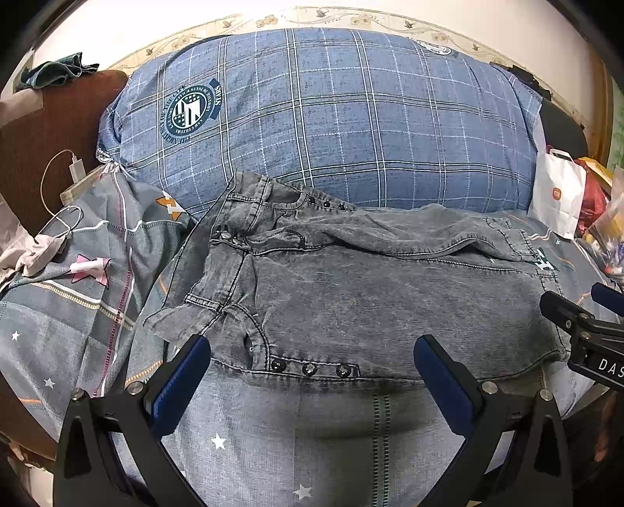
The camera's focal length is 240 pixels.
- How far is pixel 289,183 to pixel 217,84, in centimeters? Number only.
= 29.2
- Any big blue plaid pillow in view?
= Yep.
